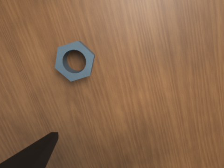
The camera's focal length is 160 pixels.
(1) Quick one: depth of point (121, 19)?
Solution: The depth is 0.146 m.
(2) How far away from the viewer does the nut @ (65, 66) sit?
Solution: 0.142 m.
(3) depth of point (147, 121)
Solution: It's about 0.173 m away.
